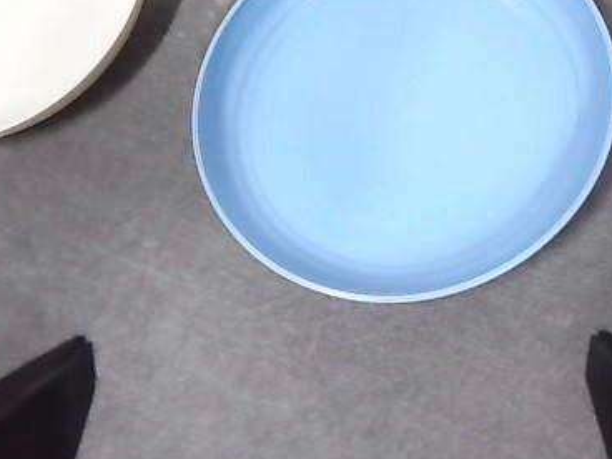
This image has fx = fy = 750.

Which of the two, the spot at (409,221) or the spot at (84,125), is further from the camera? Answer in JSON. {"result": "spot at (84,125)"}
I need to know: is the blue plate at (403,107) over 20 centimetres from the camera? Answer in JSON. {"result": true}
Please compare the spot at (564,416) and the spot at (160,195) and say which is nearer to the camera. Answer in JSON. {"result": "spot at (564,416)"}
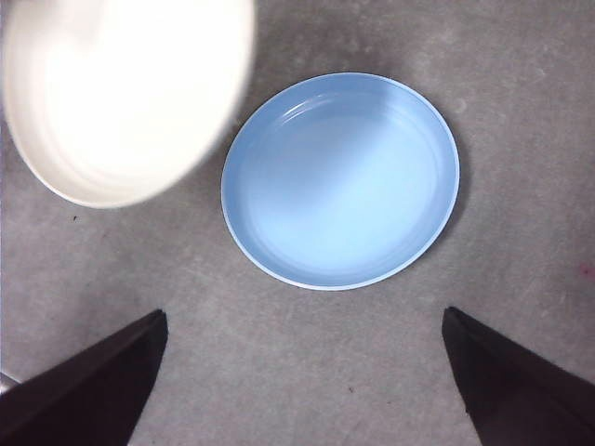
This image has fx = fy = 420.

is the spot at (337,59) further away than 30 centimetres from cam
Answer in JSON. {"result": true}
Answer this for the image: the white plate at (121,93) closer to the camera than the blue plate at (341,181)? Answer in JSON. {"result": true}
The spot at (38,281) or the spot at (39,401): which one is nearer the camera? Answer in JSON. {"result": "spot at (39,401)"}
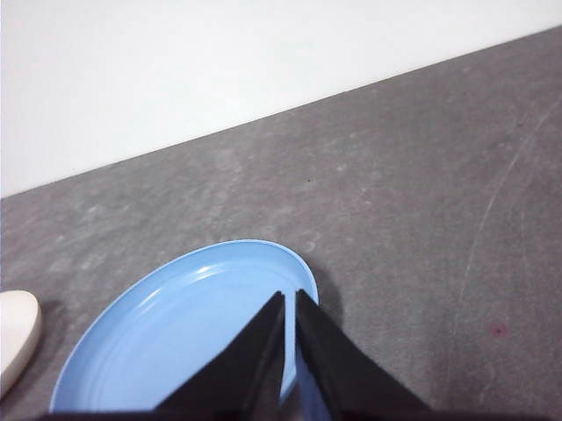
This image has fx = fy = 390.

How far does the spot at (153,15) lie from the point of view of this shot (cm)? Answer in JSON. {"result_cm": 65.7}
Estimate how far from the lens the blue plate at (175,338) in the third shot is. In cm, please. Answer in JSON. {"result_cm": 31.3}
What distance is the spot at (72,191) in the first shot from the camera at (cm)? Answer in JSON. {"result_cm": 40.7}
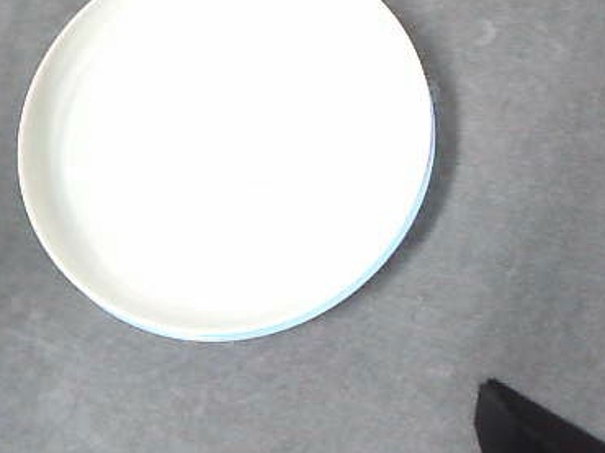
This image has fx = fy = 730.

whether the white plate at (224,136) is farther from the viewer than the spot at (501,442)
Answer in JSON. {"result": true}
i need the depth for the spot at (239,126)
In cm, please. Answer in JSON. {"result_cm": 38.3}
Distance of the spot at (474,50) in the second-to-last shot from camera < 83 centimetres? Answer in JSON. {"result": true}
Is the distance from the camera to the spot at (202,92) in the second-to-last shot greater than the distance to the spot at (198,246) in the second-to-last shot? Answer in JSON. {"result": true}
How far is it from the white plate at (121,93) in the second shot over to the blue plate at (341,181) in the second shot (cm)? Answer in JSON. {"result_cm": 18.7}
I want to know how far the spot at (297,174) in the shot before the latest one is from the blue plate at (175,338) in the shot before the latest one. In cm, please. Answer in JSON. {"result_cm": 25.0}
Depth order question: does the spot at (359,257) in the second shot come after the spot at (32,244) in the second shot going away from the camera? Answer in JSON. {"result": false}
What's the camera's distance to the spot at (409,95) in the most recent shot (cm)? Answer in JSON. {"result_cm": 36.1}
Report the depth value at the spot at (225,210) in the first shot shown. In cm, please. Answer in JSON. {"result_cm": 35.5}
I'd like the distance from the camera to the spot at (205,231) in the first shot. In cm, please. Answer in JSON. {"result_cm": 38.1}
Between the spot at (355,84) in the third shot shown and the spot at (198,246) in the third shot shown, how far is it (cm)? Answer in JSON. {"result_cm": 42.4}
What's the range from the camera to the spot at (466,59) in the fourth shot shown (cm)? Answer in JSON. {"result_cm": 38.7}
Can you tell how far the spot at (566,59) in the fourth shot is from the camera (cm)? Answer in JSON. {"result_cm": 37.8}
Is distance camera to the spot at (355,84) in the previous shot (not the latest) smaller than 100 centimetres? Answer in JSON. {"result": true}
